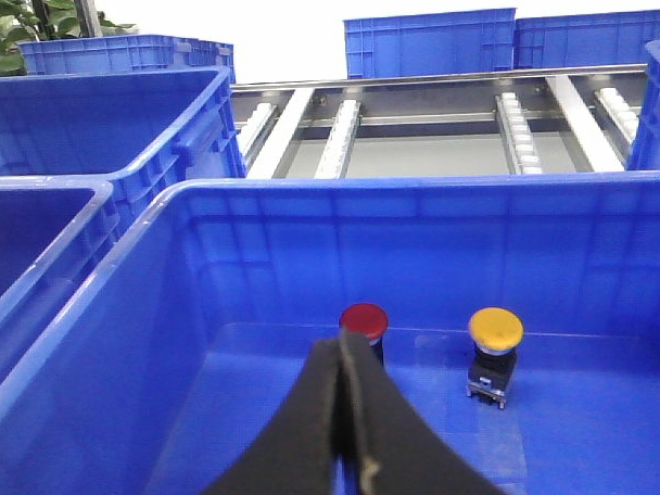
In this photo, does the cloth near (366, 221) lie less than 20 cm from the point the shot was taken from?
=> The camera can't see the cloth from here.
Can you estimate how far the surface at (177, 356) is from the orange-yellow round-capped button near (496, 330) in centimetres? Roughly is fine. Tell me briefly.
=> It comes to 26 cm.
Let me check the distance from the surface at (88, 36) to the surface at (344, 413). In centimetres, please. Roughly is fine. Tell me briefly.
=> Looks like 220 cm.
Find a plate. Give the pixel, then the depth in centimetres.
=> This photo doesn't show any plate.
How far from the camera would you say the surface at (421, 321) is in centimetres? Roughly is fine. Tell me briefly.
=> Its depth is about 50 cm.
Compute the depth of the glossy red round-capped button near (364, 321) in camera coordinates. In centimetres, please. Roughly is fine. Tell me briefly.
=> Around 42 cm.
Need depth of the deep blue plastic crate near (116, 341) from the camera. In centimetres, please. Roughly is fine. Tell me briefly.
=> Depth: 37 cm.
